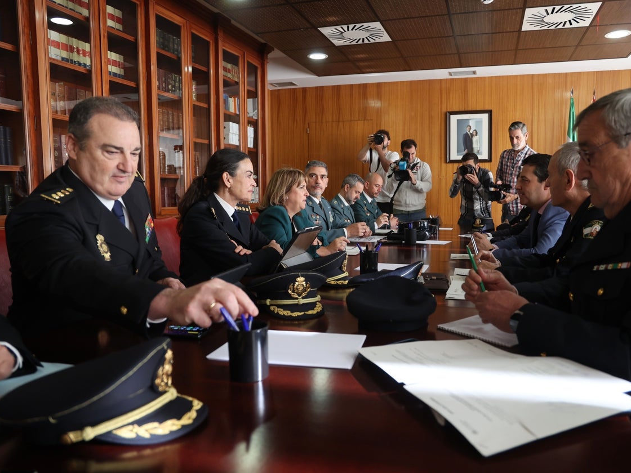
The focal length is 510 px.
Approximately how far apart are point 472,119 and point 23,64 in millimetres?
6153

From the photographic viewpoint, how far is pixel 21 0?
9.78 feet

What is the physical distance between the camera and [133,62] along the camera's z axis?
4001 millimetres

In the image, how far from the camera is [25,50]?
305cm

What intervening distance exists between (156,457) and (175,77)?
4.34 m

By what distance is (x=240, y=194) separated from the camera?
2767 mm

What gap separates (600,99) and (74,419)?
1260 millimetres

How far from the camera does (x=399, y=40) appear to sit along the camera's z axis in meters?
5.55

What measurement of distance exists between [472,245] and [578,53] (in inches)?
172

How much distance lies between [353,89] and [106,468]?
7875 mm

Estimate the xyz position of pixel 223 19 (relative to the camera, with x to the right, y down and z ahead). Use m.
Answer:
(-0.90, -2.12, 4.97)

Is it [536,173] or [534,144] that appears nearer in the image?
[536,173]

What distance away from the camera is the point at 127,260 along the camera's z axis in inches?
64.1

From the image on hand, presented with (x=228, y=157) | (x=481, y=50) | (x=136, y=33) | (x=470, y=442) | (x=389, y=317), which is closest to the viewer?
(x=470, y=442)

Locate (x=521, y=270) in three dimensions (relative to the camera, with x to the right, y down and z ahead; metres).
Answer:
(0.85, 0.14, 2.06)

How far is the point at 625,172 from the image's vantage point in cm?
117

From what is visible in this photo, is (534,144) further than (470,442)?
Yes

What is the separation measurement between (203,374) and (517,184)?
2694mm

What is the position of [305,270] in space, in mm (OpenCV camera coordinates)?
(-33, 108, 1634)

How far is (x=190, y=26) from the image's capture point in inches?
182

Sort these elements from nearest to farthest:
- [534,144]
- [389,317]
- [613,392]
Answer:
[613,392] → [389,317] → [534,144]

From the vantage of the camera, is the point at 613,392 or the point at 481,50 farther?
the point at 481,50

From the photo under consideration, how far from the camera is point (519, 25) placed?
197 inches
